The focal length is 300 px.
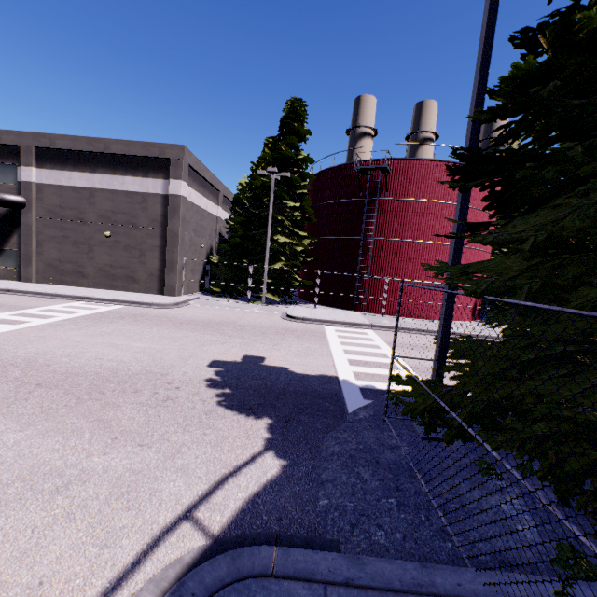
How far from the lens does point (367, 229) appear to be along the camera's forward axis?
24.2m

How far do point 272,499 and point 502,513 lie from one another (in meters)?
3.29

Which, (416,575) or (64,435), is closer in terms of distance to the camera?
(416,575)

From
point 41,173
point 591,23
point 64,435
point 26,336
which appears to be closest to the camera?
point 591,23

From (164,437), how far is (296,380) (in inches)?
164

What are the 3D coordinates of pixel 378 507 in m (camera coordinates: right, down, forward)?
(1.12, 2.94, 4.20)

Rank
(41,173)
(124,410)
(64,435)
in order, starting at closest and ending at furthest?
(64,435) < (124,410) < (41,173)

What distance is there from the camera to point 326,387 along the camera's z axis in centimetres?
855

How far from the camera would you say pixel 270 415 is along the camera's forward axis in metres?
6.67

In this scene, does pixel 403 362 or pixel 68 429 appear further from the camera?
pixel 403 362

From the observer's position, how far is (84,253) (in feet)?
74.0

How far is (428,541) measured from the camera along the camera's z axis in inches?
146

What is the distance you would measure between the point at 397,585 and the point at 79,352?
1042cm

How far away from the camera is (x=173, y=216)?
859 inches

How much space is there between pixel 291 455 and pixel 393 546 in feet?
7.02

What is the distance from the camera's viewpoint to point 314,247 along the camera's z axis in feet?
84.4

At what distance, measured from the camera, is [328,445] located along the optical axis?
18.6 ft

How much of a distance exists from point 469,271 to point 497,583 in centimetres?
365

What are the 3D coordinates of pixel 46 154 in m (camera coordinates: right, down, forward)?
(-18.52, -10.58, 21.91)

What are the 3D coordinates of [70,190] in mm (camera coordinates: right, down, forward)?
(-16893, -7980, 22109)

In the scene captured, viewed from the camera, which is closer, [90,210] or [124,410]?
[124,410]

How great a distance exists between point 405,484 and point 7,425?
703 centimetres

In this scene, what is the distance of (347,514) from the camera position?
13.3 feet
